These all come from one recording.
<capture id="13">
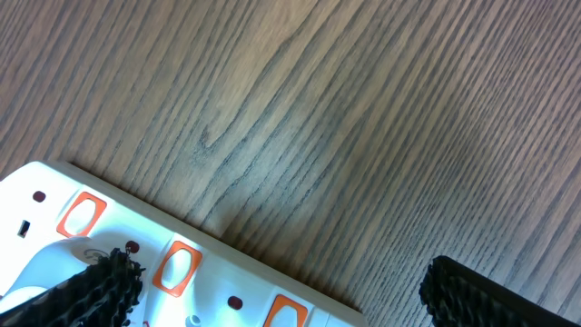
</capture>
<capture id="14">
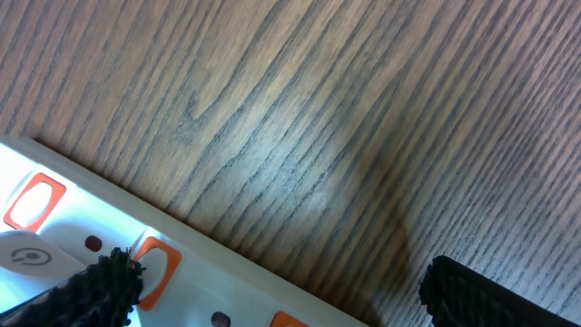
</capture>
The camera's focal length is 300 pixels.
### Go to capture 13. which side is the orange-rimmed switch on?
Left

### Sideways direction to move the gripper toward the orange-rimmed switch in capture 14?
Left

